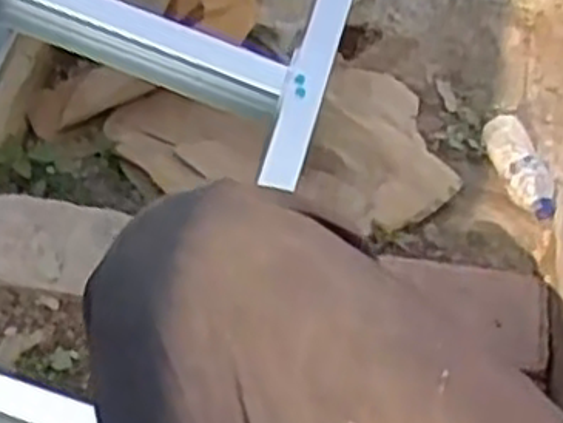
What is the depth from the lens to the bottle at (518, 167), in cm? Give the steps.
Opposite edges: (493, 117), (550, 219)
Actual span across the line of sight ≈ 15.7 cm
Apparent span = √((550 − 493)² + (219 − 117)²) = 117 px
Focal length ≈ 960 px
Distance from the camera = focal length × actual span ÷ apparent span = 960 × 15.7 ÷ 117 = 128.8 cm
